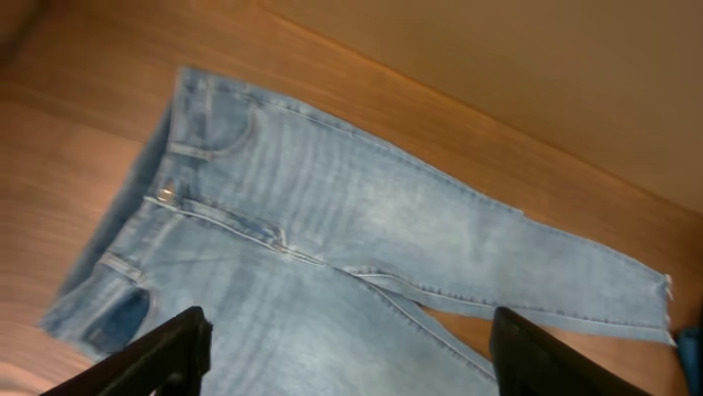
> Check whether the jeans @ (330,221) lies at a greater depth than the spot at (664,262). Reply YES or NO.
NO.
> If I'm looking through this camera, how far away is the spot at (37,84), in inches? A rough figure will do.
18in.
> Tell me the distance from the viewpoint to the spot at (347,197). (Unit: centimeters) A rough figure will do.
53cm.
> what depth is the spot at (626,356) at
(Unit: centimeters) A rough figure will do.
59cm.
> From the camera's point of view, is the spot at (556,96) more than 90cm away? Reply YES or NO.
NO.
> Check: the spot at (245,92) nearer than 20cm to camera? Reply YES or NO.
NO.
